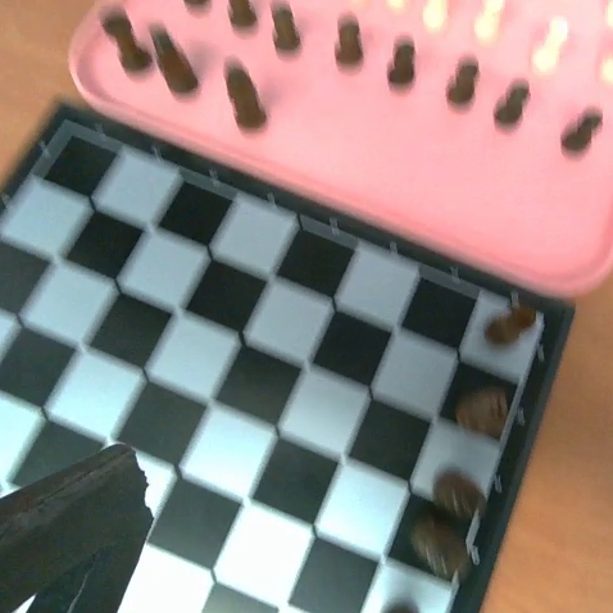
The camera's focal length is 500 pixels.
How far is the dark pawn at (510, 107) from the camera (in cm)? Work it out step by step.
True size ≈ 2.6 cm
Edge pixels: (504, 127), (519, 82)
Apparent size = √((519 - 504)² + (127 - 82)²) = 47 px
Depth = focal length × true size / apparent size = 500 × 2.6 / 47 = 27.7 cm
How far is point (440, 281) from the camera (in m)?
0.24
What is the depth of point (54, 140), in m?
0.25
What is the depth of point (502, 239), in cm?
26.6
